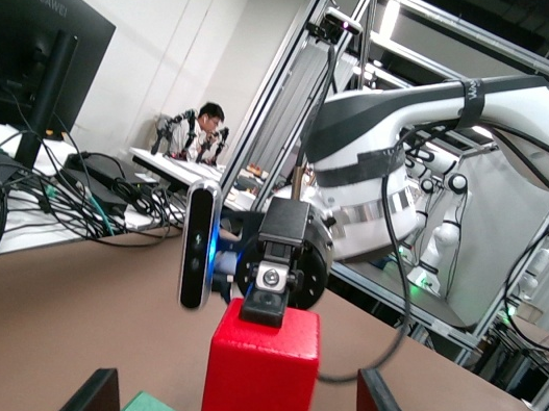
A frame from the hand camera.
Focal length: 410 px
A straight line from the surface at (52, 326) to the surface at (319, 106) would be 424 mm long.
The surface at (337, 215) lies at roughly 446 mm from the camera.
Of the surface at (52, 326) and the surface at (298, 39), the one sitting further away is the surface at (298, 39).
